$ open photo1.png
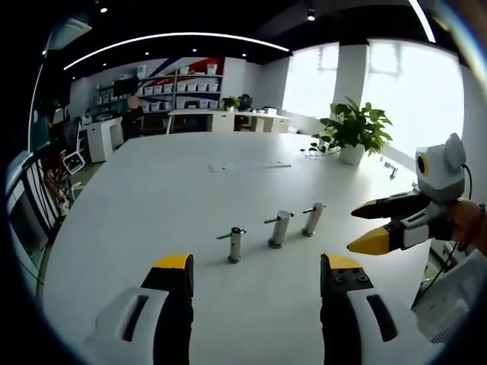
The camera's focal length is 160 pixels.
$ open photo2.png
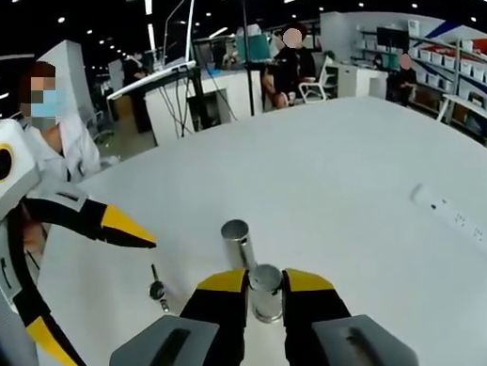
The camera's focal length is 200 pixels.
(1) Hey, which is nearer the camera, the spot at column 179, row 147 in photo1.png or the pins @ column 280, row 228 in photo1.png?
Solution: Should be the pins @ column 280, row 228 in photo1.png.
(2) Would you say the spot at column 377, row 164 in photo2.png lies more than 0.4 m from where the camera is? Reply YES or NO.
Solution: NO.
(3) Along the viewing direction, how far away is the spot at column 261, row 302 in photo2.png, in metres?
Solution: The camera is 0.115 m from the spot at column 261, row 302 in photo2.png.
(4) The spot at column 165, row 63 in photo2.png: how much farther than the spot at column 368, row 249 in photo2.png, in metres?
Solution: It's 0.498 m farther away.
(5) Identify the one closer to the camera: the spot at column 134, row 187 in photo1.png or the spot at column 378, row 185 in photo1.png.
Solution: The spot at column 134, row 187 in photo1.png is nearer the lens.
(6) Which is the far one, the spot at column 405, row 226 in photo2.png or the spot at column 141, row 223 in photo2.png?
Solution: The spot at column 141, row 223 in photo2.png is farther.
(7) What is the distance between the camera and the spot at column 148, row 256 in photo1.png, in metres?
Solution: It's about 0.196 m away.
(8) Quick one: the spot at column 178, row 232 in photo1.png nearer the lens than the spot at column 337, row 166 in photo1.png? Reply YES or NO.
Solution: YES.
